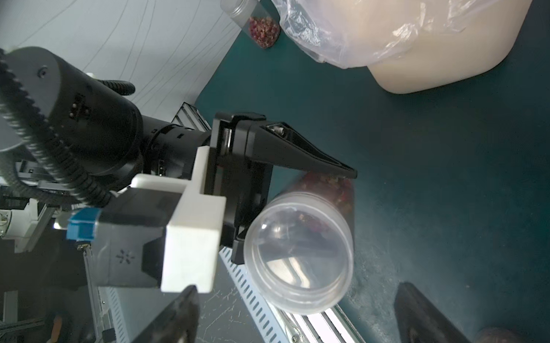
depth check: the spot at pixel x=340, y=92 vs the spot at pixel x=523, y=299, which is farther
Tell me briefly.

The spot at pixel x=340, y=92.

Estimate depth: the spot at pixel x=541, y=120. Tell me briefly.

27.3cm.

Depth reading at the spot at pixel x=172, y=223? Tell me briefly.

Maybe 11.3cm.

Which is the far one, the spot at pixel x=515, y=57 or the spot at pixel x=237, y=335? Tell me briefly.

The spot at pixel x=237, y=335 is farther.

